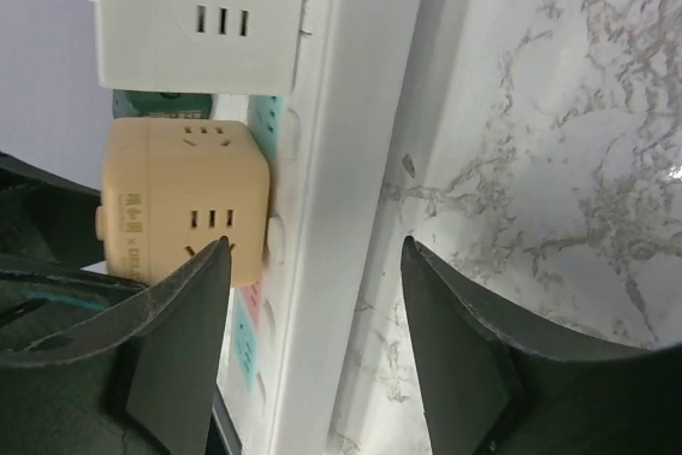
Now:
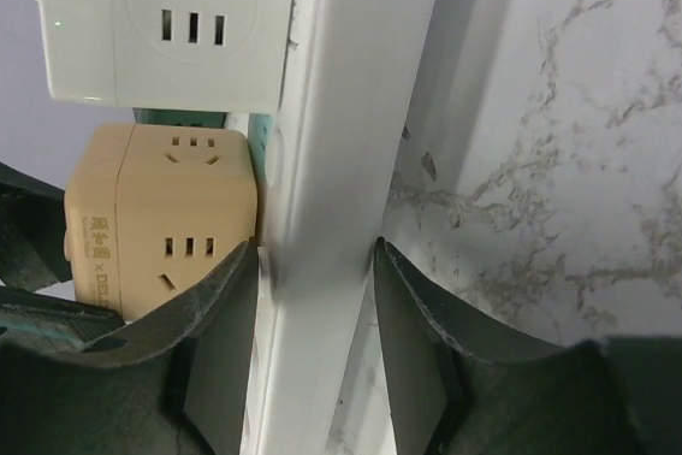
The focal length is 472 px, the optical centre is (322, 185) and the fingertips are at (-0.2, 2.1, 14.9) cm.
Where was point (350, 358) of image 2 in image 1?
[349, 343]
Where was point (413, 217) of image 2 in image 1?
[395, 210]
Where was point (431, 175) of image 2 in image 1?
[410, 173]
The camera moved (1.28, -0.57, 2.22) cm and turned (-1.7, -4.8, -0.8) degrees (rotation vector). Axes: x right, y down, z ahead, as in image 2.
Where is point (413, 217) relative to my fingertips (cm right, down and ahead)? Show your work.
In image 1: (395, 210)
Lens distortion: small
Corrected for the turn = (395, 210) rotated by (1.7, 4.8, 0.8) degrees = (436, 198)
Shift in x = 436 - 413 = 23 px
Pixels from centre = 436 - 322 = 114 px
Depth = (focal length · move right - pixels from centre · move ahead) / shift = (472 · 1.28 - 114 · 2.22) / 23 = (604.16 - 253.08) / 23 = 351.08 / 23 = 15.3 cm
Right of the camera = (x - centre x) · depth / focal length = (413 - 322) · 15.3 / 472 = 2.9 cm
Down from the camera = (y - centre y) · depth / focal length = (217 - 185) · 15.3 / 472 = 1.0 cm
From the fingertips = (right, down, depth) - fingertips = (2.9, 1.0, 15.3) - (-0.2, 2.1, 14.9) = (3.1, -1.1, 0.4) cm
If I closed now, would that point be between the fingertips? maybe
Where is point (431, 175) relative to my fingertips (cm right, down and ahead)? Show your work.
In image 1: (410, 173)
Lens distortion: small
Corrected for the turn = (410, 173) rotated by (1.7, 4.8, 0.8) degrees = (452, 160)
Shift in x = 452 - 431 = 21 px
Pixels from centre = 452 - 322 = 130 px
Depth = (focal length · move right - pixels from centre · move ahead) / shift = (472 · 1.28 - 130 · 2.22) / 21 = (604.16 - 288.6) / 21 = 315.56 / 21 = 15.0 cm
Right of the camera = (x - centre x) · depth / focal length = (431 - 322) · 15.0 / 472 = 3.5 cm
Down from the camera = (y - centre y) · depth / focal length = (175 - 185) · 15.0 / 472 = -0.3 cm
From the fingertips = (right, down, depth) - fingertips = (3.5, -0.3, 15.0) - (-0.2, 2.1, 14.9) = (3.7, -2.4, 0.1) cm
If I closed now, would that point be between the fingertips? no
